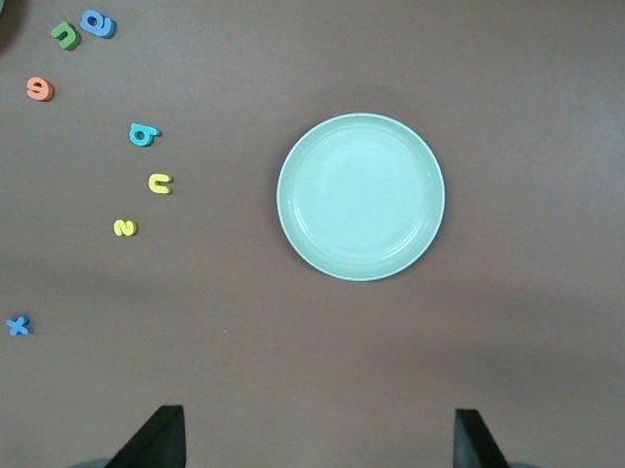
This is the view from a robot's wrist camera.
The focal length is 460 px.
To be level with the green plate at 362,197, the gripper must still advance 41 centimetres.
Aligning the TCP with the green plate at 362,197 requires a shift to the right.
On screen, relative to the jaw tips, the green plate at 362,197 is higher.
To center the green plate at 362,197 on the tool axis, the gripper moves 2 centimetres to the right and 8 centimetres up.
